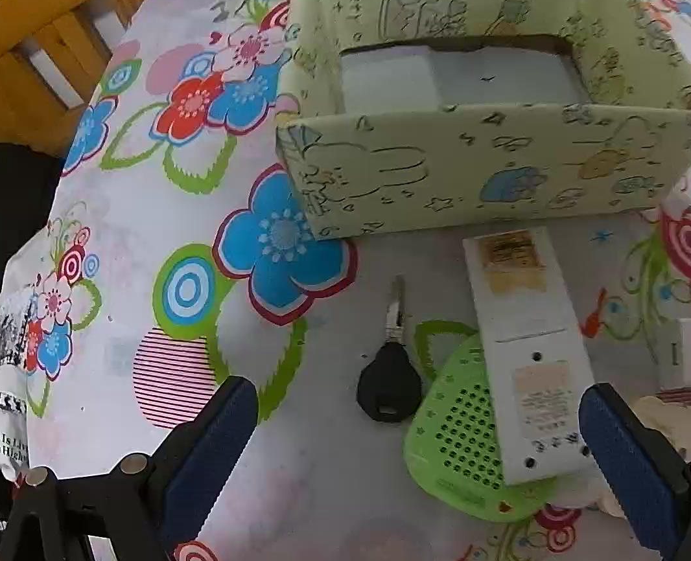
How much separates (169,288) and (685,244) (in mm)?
328

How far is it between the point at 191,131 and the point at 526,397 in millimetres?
271

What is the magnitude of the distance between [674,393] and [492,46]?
0.27 metres

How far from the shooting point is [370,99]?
202 mm

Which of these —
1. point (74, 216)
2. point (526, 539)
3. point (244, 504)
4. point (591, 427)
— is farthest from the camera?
point (74, 216)

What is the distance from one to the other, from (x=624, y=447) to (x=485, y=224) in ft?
0.52

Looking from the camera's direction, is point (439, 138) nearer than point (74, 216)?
Yes

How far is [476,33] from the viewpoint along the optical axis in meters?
0.23

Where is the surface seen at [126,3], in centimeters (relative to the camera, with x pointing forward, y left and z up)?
(38.5, 32.1, 36.3)

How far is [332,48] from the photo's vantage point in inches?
8.29

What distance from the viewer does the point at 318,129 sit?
0.13 metres

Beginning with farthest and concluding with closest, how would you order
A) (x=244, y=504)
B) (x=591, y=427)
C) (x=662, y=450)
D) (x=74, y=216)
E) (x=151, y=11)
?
(x=151, y=11) > (x=74, y=216) > (x=244, y=504) > (x=591, y=427) > (x=662, y=450)

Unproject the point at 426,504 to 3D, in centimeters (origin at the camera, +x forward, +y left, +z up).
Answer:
(17.0, -3.5, -11.0)

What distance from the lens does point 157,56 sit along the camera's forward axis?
0.31 metres

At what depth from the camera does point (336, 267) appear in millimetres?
214

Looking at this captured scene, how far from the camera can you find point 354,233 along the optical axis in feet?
0.69

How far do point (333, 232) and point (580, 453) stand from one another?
157 mm

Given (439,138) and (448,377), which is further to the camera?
(448,377)

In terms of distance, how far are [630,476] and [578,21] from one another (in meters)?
0.28

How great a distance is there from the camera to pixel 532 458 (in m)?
0.13

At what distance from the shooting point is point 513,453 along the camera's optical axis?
13.3cm

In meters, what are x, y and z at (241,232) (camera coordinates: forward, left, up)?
(0.229, 0.062, 0.027)

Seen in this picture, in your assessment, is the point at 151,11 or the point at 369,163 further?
the point at 151,11
